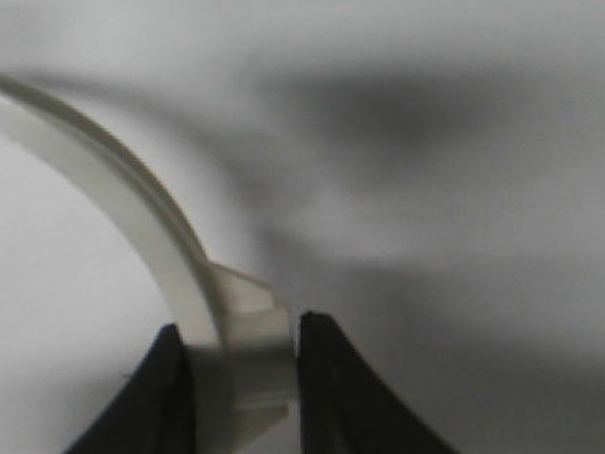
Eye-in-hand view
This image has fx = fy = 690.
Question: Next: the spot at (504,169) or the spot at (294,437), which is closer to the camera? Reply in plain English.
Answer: The spot at (294,437), it seems.

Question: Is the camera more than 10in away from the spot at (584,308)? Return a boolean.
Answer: False

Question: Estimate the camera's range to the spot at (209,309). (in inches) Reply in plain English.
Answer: The spot at (209,309) sits about 4.2in away.

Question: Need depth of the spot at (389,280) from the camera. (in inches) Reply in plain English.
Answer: Close to 6.5in.

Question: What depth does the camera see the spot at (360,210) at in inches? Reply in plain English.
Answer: About 6.4in from the camera.

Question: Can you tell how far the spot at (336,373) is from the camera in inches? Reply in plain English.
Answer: Depth: 3.7in.

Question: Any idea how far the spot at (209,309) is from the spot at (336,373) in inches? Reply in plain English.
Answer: 0.9in

